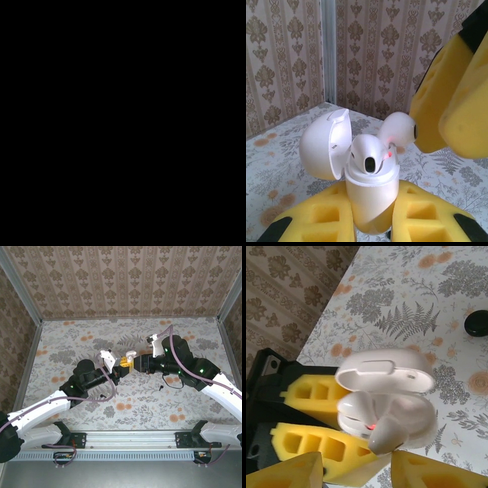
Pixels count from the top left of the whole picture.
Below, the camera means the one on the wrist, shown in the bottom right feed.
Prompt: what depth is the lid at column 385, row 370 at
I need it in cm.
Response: 9.7 centimeters from the camera.

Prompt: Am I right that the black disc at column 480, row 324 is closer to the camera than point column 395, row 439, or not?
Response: no

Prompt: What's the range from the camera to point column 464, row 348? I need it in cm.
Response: Looks like 42.6 centimeters.

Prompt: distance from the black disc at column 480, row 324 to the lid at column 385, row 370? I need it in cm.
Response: 37.0 centimeters or so.

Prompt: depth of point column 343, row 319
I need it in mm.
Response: Around 650 millimeters.

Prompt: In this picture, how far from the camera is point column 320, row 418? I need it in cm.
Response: 14.1 centimeters or so.

